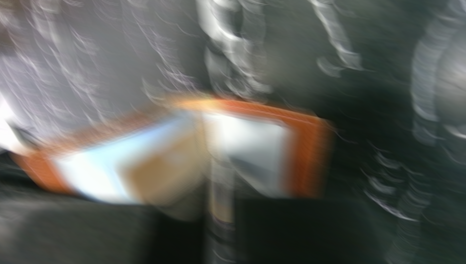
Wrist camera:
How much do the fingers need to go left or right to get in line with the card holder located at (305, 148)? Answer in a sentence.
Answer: Centering the tool tip on the card holder located at (305, 148) calls for a sideways translation of 0.04 meters right.
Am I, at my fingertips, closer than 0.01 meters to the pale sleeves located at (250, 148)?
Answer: no
